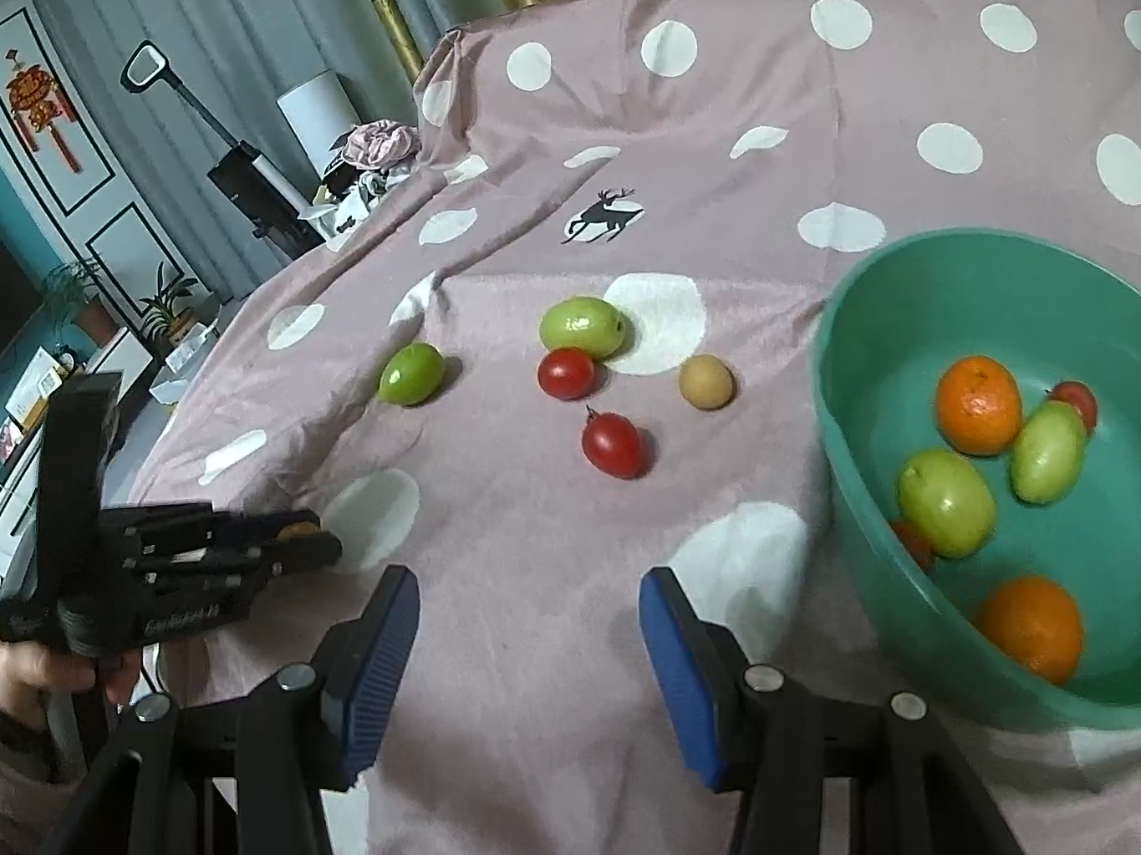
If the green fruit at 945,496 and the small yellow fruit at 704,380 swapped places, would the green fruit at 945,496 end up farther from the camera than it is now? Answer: yes
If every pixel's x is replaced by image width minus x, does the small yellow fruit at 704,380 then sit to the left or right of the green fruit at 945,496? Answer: right
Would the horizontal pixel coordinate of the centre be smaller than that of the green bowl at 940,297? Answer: yes
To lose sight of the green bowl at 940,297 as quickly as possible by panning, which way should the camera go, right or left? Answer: left
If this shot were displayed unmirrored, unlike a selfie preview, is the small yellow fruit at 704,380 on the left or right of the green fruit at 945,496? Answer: left
